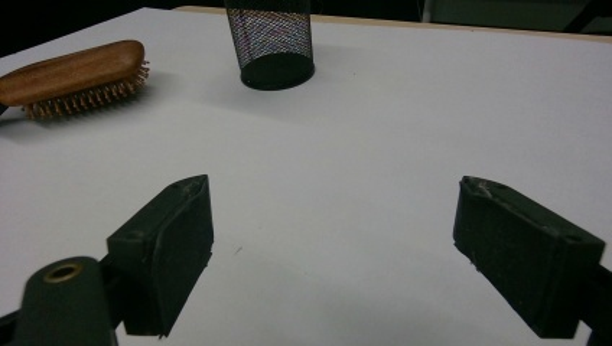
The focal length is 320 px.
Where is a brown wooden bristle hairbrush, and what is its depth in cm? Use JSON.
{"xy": [75, 82], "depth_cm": 28.8}
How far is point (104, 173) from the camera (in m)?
0.245
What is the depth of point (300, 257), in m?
0.175
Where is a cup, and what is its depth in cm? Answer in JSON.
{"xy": [269, 22], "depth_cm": 27.9}
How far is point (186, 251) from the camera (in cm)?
7.5
